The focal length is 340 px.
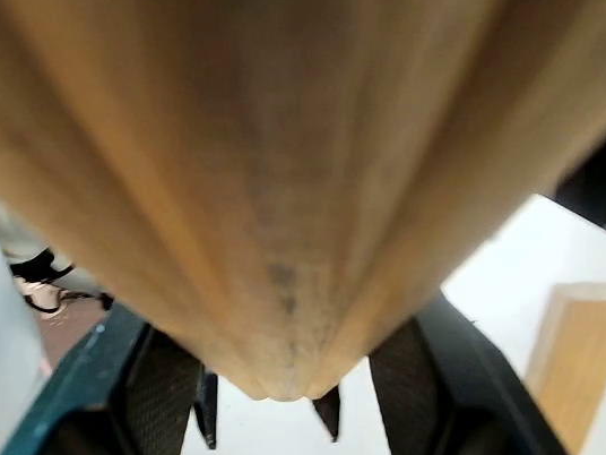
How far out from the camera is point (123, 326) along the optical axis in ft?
0.20

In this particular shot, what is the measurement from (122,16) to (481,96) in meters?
0.05

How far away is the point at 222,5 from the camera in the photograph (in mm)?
43

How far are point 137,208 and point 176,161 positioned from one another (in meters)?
0.01

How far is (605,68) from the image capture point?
50 millimetres

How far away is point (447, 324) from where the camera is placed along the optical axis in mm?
64

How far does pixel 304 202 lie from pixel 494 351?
0.04m

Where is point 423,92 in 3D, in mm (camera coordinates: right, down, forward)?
(17, -19, 48)

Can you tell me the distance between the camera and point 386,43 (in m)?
0.04

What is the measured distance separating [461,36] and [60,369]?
0.268 ft

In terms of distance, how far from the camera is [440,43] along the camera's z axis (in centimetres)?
4.6

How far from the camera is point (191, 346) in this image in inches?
2.75

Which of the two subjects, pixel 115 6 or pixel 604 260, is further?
pixel 604 260

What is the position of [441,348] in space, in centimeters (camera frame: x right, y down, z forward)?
(2.4, 2.1, 6.0)

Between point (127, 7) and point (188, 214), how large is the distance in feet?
0.09

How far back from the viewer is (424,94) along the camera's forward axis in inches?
1.89

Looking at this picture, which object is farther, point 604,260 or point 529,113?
point 604,260

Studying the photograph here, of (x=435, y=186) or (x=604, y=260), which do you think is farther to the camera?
(x=604, y=260)

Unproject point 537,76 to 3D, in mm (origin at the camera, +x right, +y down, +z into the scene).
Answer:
(33, -21, 49)

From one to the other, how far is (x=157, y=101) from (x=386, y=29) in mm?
32

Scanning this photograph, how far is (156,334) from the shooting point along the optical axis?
0.06m
